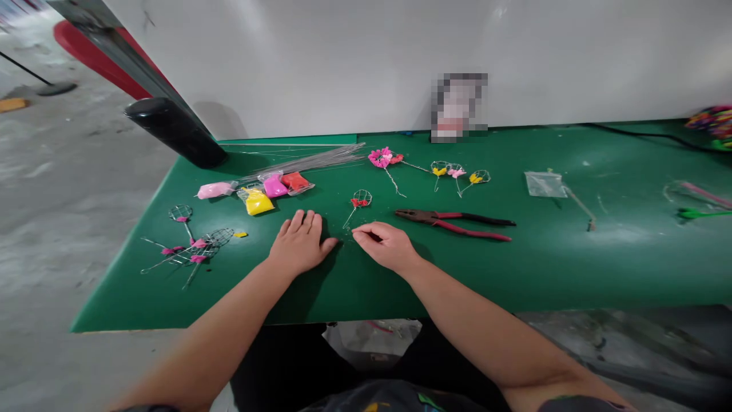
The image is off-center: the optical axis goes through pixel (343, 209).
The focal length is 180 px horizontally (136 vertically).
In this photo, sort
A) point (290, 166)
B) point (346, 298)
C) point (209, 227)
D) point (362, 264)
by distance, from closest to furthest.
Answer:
point (346, 298) < point (362, 264) < point (209, 227) < point (290, 166)

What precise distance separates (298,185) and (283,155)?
15.0 cm

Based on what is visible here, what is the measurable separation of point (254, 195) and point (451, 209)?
0.40 meters

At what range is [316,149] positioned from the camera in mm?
463

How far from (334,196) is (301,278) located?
213 mm

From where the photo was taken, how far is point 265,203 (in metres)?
0.36

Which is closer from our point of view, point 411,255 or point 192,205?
point 411,255

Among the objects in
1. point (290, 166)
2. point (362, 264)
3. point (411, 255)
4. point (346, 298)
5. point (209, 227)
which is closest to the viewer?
point (411, 255)

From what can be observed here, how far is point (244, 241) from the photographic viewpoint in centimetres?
33.8

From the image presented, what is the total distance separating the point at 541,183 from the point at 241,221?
0.63m

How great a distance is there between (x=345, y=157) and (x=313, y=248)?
0.30 m

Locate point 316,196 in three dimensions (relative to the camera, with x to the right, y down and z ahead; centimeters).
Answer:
(-5.9, -3.7, 38.6)

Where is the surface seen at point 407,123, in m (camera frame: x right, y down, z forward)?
(0.166, -0.293, 0.463)

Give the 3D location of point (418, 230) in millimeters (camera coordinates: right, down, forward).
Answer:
(140, 53, 335)

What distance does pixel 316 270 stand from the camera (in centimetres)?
28.5

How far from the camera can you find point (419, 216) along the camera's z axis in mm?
339

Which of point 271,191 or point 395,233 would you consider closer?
point 395,233

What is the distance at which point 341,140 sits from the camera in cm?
48.0

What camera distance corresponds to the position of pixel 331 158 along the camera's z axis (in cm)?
44.2

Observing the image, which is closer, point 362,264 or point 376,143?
point 362,264

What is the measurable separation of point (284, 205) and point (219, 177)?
0.20 meters

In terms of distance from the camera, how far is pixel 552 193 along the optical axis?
1.179 ft

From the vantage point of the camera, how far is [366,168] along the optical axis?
422 millimetres
